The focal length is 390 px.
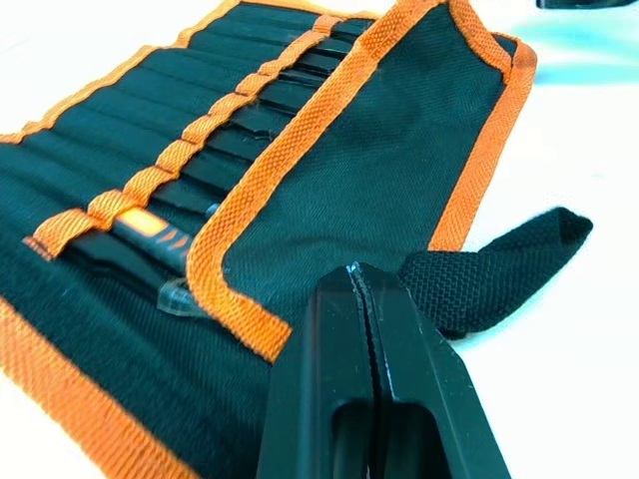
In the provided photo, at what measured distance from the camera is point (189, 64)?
0.182 m

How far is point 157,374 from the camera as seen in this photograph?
84 mm

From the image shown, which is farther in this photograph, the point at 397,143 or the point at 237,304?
the point at 397,143

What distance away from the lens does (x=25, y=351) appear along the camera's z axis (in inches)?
3.30

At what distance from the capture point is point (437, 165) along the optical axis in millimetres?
134

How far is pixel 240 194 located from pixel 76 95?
0.114 meters

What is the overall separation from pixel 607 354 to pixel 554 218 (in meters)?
0.038

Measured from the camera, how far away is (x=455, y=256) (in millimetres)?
106

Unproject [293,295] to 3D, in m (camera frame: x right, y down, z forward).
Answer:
(-0.006, 0.014, 0.096)

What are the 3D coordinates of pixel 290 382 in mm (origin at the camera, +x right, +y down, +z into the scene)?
(-5, 23, 61)

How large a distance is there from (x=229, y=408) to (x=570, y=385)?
7.9cm

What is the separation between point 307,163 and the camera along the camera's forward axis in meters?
0.123

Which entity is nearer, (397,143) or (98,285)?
(98,285)

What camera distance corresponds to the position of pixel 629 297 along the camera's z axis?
0.103 m

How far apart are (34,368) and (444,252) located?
101 millimetres

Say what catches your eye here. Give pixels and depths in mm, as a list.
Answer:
- short black strap (500, 265): 102 mm

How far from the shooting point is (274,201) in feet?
0.379
